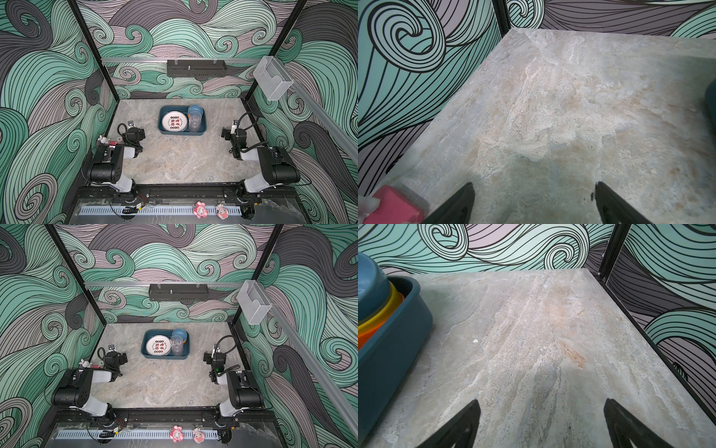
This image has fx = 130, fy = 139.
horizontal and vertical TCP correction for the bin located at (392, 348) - Left by 17.4 centimetres / up by 0.7 centimetres
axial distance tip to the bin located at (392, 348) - 6.5 centimetres
